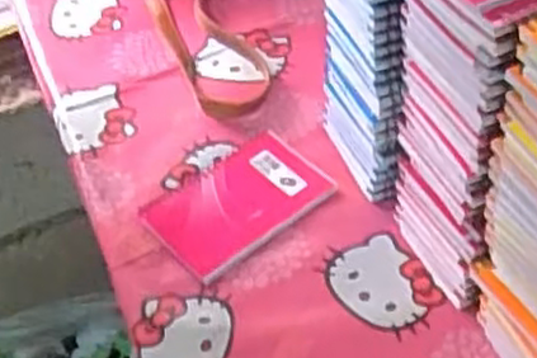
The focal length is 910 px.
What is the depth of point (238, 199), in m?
0.698
